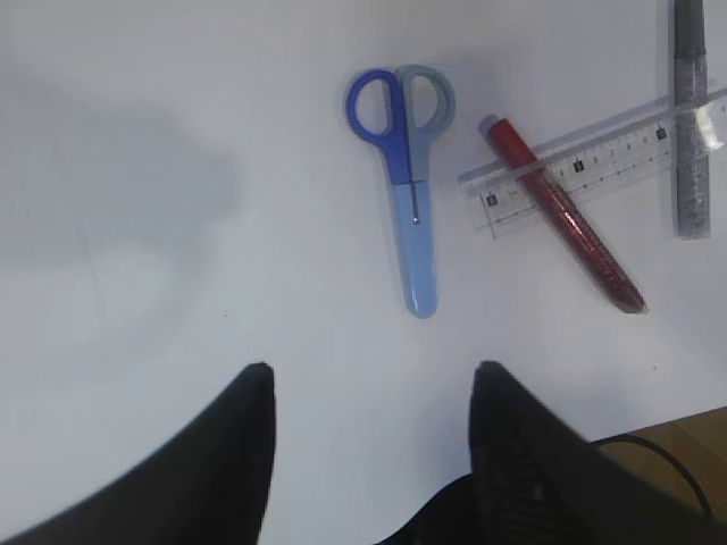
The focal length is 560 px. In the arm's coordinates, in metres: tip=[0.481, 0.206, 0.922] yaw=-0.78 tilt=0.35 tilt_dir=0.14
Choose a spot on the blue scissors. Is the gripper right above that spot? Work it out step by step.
Blue scissors: pixel (409, 187)
Spot straight below the gripper: (300, 290)
Error right in the image ≈ 0.052 m
Error up in the image ≈ 0.050 m
Image right, in the arm's axes = (cos(yaw), sin(yaw)) = (cos(-0.78), sin(-0.78)) = (0.711, -0.703)
Image up, in the arm's axes = (-sin(yaw), cos(yaw)) = (0.703, 0.711)
Move = error right × image right + error up × image up = 0.052 × (0.711, -0.703) + 0.050 × (0.703, 0.711) = (0.072, -0.001) m
New position = tip + move = (0.481, 0.206) + (0.072, -0.001) = (0.553, 0.205) m
Length of the move = √(0.072² + (-0.001)²) = 0.072 m
Lined up (within 0.02 m)? 0.072 ≥ 0.02, so no
